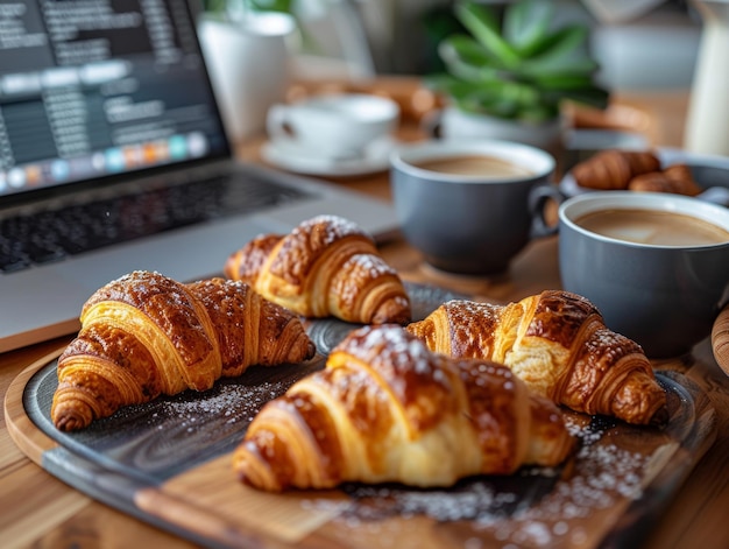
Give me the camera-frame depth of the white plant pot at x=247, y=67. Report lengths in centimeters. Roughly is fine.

I'd say 112 centimeters.

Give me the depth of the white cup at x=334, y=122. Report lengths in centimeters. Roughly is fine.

I'd say 103 centimeters.

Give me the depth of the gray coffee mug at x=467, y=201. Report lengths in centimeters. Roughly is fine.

I'd say 81 centimeters.

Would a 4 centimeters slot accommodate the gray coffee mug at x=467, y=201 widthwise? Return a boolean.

false

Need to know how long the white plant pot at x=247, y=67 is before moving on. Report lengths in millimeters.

close to 115 millimeters

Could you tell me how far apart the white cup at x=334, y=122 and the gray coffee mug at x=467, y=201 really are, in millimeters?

Just about 248 millimeters.

